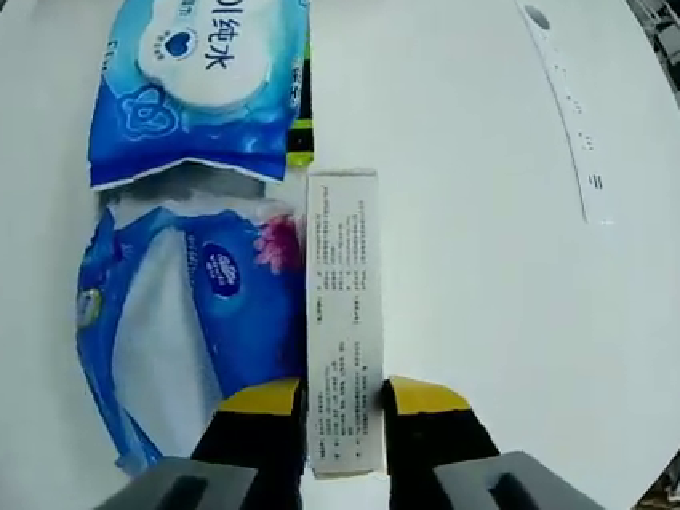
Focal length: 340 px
[request] If you swept your gaze across the photo from one side edge to the other, which edge, left or right, should you start from to reach the blue soft pack located at <191, 285> as early as possible?
a: left
b: right
[reply] a
[request] Panning which way, left or right, would be sensible if you want the blue soft pack located at <191, 285> centred in the shot?
a: left
b: right
[reply] a
[request] Someone facing the camera is told to glance toward the floral blue tissue pack located at <202, 74>. With 12 o'clock straight ahead, should they glance nearer 9 o'clock or 3 o'clock?
a: 9 o'clock
b: 3 o'clock
[reply] b
